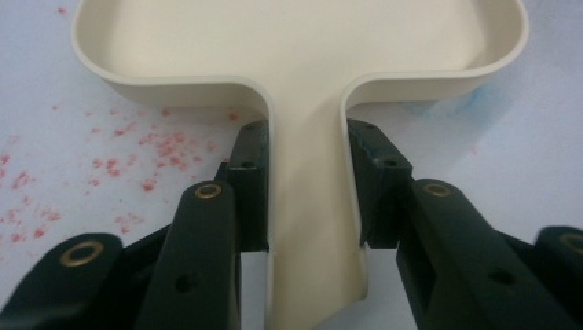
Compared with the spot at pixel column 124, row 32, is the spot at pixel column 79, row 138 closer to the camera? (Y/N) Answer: N
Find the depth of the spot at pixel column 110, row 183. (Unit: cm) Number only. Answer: 14.1
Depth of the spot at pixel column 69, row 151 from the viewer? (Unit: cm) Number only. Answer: 14.6
